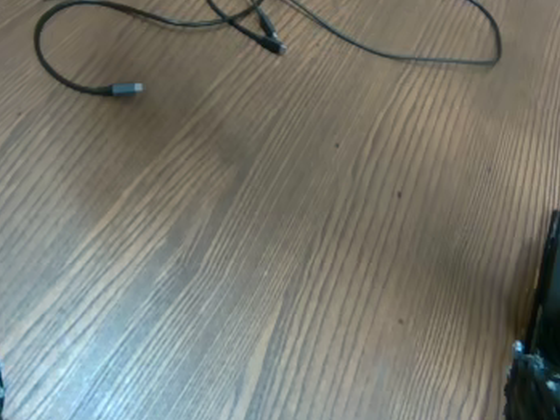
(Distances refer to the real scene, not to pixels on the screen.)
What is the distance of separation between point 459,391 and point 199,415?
211mm

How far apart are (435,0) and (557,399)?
0.692 metres

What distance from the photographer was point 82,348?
384 millimetres

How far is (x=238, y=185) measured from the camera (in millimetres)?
481

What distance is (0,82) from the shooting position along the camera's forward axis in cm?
47.9

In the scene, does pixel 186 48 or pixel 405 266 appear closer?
pixel 405 266

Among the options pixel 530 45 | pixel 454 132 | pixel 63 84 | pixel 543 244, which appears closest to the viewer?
pixel 63 84

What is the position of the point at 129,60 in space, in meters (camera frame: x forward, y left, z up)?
(0.523, 0.155, 0.154)

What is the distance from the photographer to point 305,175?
19.76 inches

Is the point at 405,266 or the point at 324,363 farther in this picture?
the point at 405,266

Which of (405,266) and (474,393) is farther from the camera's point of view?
(405,266)

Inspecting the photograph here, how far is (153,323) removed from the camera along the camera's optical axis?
40.4 cm

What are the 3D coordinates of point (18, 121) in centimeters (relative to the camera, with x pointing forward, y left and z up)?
(46.3, 23.9, 8.1)

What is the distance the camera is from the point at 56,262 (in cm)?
41.0

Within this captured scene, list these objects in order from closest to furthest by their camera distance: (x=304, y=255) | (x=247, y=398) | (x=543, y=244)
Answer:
(x=247, y=398) < (x=304, y=255) < (x=543, y=244)

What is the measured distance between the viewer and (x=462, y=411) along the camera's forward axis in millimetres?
426

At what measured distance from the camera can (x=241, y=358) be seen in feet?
1.335

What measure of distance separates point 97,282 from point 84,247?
33 millimetres

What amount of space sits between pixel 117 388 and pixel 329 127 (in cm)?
31.7

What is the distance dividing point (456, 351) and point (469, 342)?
0.016 m

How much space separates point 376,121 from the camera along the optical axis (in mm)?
556

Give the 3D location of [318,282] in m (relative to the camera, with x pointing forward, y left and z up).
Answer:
(0.452, -0.033, -0.062)

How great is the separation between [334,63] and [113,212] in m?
0.301
